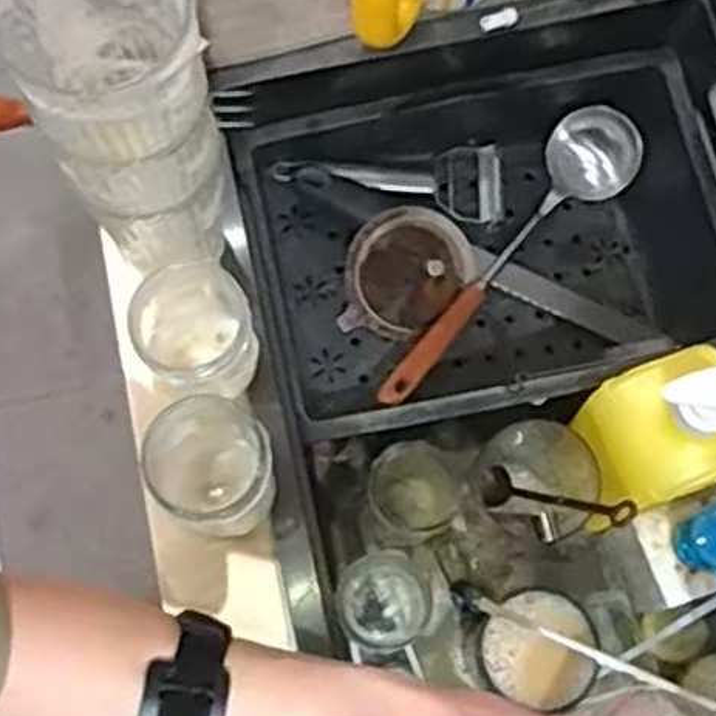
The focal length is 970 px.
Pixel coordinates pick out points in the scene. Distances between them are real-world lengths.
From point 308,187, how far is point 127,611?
39.1 centimetres

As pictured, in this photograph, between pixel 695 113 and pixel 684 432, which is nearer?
pixel 684 432

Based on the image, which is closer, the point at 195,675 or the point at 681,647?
the point at 195,675

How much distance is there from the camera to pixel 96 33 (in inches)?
17.67

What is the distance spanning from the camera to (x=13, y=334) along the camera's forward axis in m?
1.425

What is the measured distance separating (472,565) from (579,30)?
0.410 meters

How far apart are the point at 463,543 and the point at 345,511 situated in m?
0.097

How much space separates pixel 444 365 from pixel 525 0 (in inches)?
10.03

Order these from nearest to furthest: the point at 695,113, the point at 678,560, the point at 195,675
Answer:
the point at 195,675, the point at 678,560, the point at 695,113

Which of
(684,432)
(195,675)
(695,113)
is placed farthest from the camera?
(695,113)

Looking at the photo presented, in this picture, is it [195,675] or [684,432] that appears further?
[684,432]

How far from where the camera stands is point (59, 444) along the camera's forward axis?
4.599ft

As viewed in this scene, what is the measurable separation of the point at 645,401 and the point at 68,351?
1020 mm

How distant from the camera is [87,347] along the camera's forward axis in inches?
55.74

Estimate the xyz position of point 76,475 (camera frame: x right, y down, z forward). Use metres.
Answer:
(-0.417, 0.175, 1.409)

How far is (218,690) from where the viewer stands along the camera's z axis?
0.380 metres

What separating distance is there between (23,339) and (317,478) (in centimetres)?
81.5

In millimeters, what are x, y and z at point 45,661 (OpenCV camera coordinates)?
(-125, 121, 375)

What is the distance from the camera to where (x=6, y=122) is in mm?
595

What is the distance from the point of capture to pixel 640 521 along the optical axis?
0.656 m

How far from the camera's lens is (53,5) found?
1.383ft

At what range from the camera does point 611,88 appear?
0.739 m

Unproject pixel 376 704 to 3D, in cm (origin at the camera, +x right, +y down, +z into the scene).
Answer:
(0.8, 14.8, 40.6)
